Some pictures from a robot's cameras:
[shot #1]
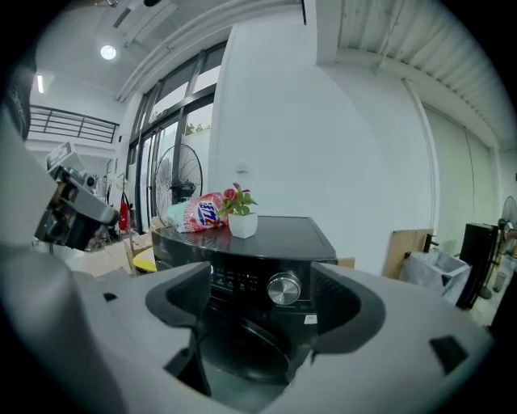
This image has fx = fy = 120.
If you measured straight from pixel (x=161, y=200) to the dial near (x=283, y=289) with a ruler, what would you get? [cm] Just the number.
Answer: 255.3
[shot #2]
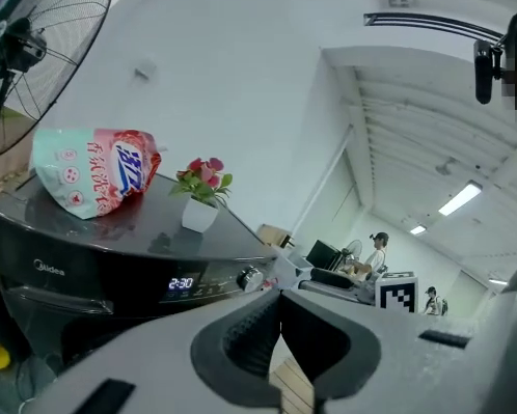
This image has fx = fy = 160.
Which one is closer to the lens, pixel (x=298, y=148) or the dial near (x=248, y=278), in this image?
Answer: dial near (x=248, y=278)
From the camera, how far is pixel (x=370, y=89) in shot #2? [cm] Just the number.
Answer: 129.1
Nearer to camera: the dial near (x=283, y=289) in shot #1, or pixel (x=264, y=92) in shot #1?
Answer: dial near (x=283, y=289) in shot #1
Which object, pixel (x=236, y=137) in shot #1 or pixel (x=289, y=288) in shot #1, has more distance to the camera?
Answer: pixel (x=236, y=137) in shot #1
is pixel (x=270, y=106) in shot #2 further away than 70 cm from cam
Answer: yes
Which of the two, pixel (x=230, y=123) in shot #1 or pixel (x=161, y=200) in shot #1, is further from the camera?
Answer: pixel (x=161, y=200) in shot #1
